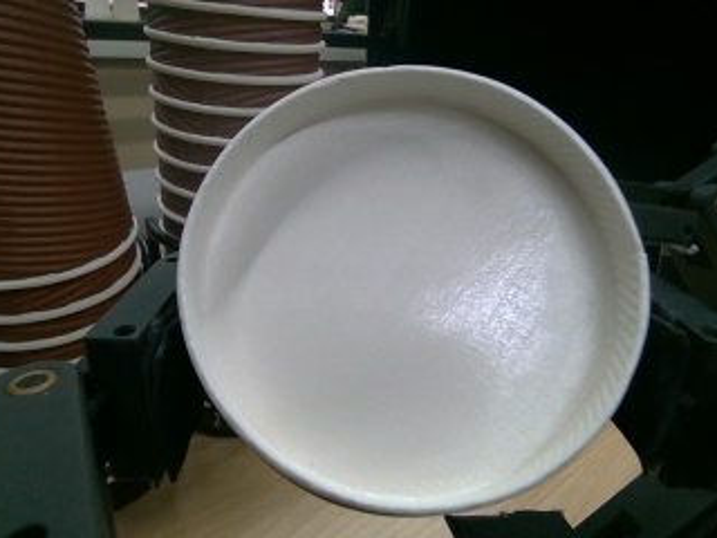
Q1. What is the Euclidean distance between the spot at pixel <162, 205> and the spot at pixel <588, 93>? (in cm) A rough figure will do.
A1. about 112 centimetres

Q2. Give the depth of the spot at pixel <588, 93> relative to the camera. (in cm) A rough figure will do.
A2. about 111 centimetres

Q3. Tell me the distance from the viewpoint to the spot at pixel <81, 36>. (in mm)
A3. about 183 millimetres

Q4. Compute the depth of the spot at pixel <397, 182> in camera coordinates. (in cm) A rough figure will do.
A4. about 9 centimetres

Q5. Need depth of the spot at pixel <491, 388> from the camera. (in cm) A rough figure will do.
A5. about 8 centimetres

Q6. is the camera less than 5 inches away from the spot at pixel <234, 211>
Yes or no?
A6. yes

